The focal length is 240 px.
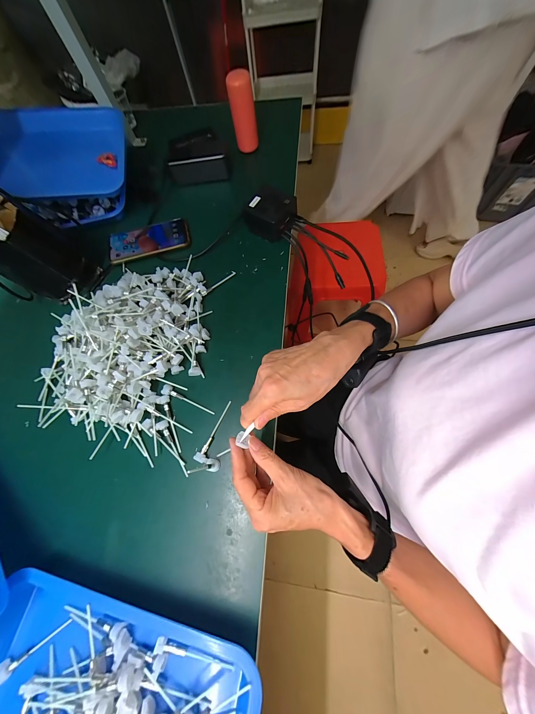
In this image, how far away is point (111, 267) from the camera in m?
0.483

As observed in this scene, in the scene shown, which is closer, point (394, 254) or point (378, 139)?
point (378, 139)

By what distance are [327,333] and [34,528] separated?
1.666 ft

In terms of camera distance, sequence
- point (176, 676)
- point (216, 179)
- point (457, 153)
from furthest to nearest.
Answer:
point (457, 153) → point (216, 179) → point (176, 676)

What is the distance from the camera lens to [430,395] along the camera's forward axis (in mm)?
229

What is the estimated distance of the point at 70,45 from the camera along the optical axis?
1.512 feet

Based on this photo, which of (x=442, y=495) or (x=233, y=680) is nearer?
(x=442, y=495)

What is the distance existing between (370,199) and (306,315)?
26.15 inches

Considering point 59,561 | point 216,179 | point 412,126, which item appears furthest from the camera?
point 412,126

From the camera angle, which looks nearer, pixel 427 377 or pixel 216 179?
pixel 427 377

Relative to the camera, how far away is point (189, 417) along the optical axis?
0.366 meters

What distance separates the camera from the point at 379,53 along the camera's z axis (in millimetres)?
662

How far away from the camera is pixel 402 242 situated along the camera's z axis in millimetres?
1414

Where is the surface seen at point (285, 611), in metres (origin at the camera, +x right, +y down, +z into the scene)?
(0.072, 0.989, 0.920)

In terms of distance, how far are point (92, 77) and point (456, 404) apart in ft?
2.888

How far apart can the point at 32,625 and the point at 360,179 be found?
4.399 feet

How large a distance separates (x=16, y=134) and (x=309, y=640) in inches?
67.73

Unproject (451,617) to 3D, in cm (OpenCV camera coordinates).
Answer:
(17.8, 25.1, 22.7)

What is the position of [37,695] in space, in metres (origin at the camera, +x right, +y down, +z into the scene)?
(-0.259, 0.382, 0.267)

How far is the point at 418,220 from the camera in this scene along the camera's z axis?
138.4cm

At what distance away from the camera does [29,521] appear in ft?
1.174

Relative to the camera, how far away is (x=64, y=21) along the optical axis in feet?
1.416

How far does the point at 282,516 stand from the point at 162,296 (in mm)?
345
